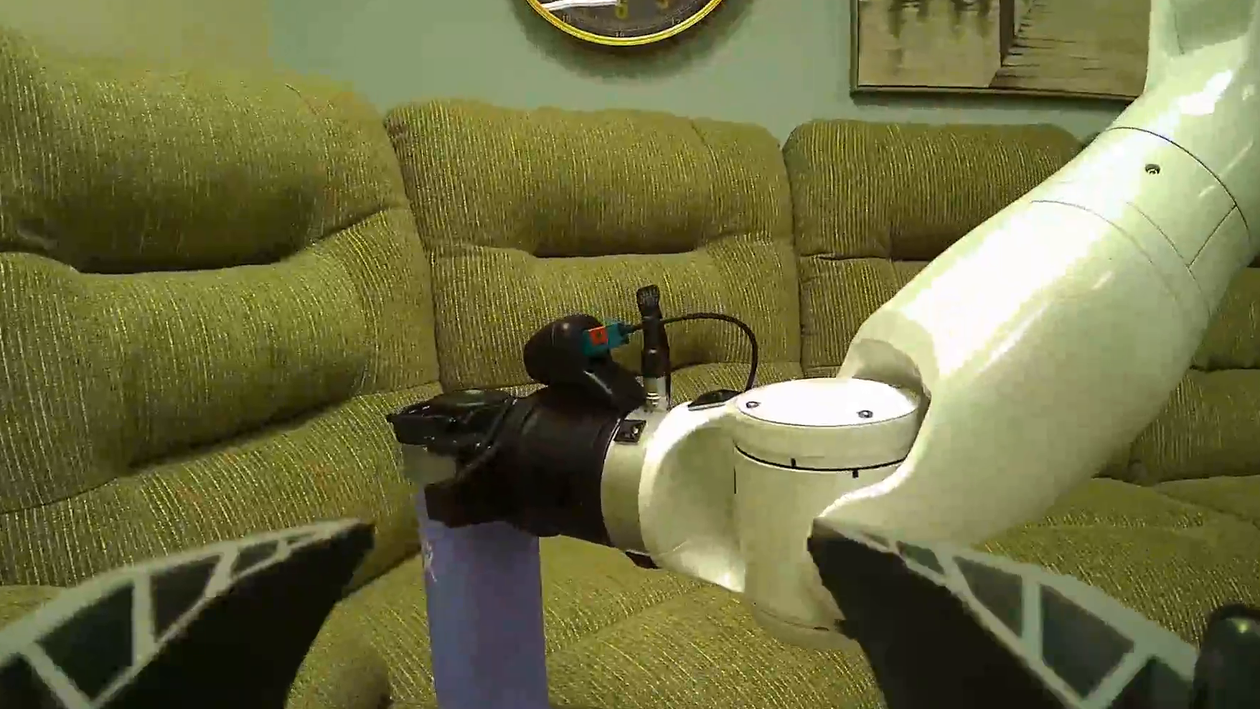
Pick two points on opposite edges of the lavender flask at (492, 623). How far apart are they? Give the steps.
Real size ≈ 6.9 cm
Opposite edges: (430, 629), (541, 619)
Apparent size = √((541 − 430)² + (629 − 619)²) = 111 px
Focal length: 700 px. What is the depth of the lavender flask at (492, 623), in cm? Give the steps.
Distance from the camera = focal length × real size / apparent size = 700 × 6.9 / 111 = 43.5 cm
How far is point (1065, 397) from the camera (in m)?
0.247
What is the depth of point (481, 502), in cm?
35.3
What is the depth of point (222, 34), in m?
1.542
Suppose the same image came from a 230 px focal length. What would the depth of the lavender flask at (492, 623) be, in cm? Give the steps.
Distance from the camera = focal length × real size / apparent size = 230 × 6.9 / 111 = 14.3 cm
